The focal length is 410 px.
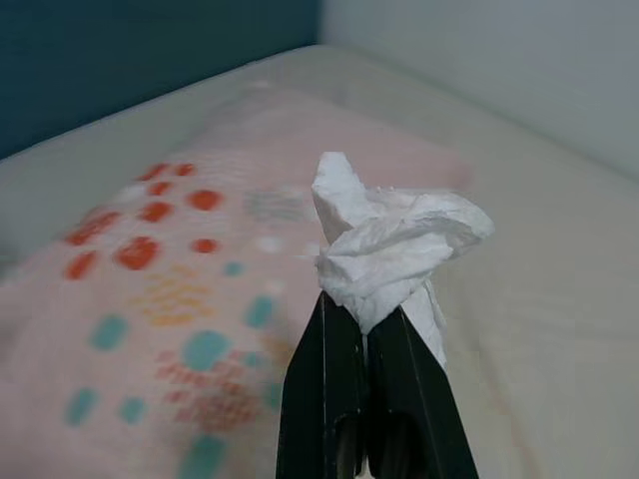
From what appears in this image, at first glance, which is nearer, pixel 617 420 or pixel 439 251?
pixel 439 251

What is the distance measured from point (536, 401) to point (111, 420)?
16.20 inches

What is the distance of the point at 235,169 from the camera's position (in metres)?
0.425

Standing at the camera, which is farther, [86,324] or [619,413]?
[619,413]

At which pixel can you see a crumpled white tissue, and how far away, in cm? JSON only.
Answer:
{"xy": [393, 240], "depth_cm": 9.1}

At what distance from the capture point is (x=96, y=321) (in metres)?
0.297

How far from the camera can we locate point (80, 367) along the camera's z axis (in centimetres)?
28.0

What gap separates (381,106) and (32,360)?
0.732 meters

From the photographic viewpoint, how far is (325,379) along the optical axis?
0.070m

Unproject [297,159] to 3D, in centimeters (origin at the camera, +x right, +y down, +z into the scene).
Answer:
(-2.6, -8.6, 45.7)

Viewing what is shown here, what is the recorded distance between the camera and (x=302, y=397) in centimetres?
6.8

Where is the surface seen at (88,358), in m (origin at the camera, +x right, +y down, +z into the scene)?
(-0.162, 0.086, 0.283)

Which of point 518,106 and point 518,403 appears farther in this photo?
point 518,106

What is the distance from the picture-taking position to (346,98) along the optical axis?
0.844m

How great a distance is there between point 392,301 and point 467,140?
0.792 m

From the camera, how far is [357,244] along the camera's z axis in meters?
0.089

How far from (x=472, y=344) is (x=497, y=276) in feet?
0.394

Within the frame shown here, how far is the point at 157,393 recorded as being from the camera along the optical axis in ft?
0.882
